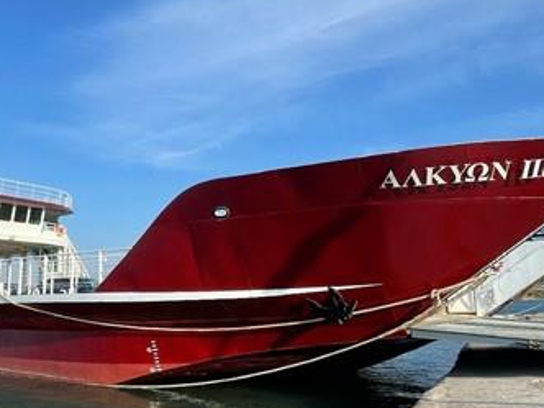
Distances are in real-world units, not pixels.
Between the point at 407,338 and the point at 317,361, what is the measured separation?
1.69 m

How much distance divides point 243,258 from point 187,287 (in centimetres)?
112

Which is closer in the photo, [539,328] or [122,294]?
[122,294]

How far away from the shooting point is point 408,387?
12323 mm

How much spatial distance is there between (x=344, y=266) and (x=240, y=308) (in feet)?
5.99

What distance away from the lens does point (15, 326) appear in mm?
12686

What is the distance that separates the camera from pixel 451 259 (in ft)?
29.7

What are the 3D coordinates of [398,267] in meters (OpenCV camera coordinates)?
(1.84, 0.96, 9.13)

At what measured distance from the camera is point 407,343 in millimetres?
10976

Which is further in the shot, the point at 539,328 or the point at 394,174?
the point at 539,328

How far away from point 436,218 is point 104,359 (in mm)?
6574

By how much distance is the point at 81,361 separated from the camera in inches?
453

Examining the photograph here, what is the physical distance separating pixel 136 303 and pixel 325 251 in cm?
342

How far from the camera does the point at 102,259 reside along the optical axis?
10.9 m

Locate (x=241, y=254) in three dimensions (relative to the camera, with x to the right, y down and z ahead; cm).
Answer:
(-50, 81, 945)

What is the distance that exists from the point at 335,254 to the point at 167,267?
9.14ft

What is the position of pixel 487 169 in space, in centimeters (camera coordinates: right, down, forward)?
(295, -46, 872)

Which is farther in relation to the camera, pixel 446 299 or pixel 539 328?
pixel 539 328

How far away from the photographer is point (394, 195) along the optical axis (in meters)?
8.75

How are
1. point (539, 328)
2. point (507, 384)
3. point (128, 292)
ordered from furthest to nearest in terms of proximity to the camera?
point (539, 328)
point (128, 292)
point (507, 384)

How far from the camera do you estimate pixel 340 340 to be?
956 centimetres

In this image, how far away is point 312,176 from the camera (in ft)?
29.3

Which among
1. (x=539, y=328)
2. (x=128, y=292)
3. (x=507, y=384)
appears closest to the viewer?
(x=507, y=384)
